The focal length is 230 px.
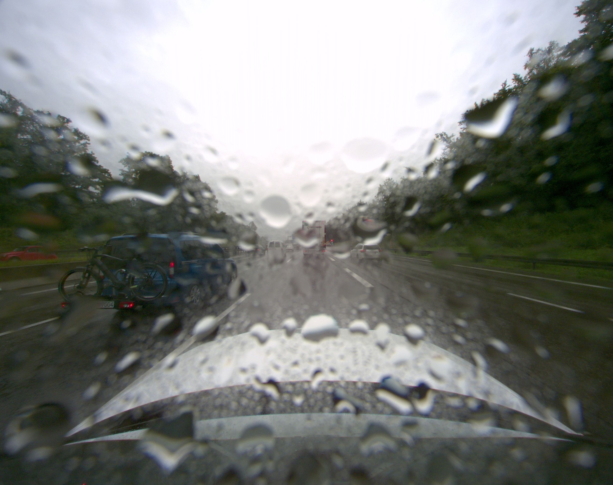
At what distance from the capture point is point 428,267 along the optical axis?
13574 mm

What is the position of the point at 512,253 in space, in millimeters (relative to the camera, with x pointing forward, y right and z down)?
(15259, 13403, 774)

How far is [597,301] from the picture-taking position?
5734 mm

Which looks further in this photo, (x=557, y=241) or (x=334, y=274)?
(x=334, y=274)

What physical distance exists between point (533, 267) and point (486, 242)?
8711mm

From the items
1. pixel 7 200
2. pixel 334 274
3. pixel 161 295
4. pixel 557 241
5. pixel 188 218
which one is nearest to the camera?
pixel 161 295

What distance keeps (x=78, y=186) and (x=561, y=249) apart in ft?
211

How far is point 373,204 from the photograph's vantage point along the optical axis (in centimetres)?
5250

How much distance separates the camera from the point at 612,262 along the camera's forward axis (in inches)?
341

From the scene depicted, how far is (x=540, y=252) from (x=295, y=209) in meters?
19.4

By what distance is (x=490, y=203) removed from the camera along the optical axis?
76.5 ft

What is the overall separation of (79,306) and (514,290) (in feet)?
34.3

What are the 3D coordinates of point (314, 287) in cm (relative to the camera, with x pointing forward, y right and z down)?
(2475, 45, 491)

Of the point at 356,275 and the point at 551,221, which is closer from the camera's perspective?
the point at 356,275

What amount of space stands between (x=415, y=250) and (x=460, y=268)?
42.2ft

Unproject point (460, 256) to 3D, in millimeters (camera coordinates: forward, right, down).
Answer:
(18308, 11941, 1199)

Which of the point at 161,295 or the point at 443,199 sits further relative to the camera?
the point at 443,199

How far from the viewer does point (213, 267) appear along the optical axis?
648 cm

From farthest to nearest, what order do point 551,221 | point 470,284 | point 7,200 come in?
point 7,200, point 551,221, point 470,284

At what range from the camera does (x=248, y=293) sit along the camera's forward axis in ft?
23.2

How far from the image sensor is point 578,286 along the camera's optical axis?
764 cm

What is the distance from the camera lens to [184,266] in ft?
16.5

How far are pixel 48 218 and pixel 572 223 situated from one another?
70002 millimetres
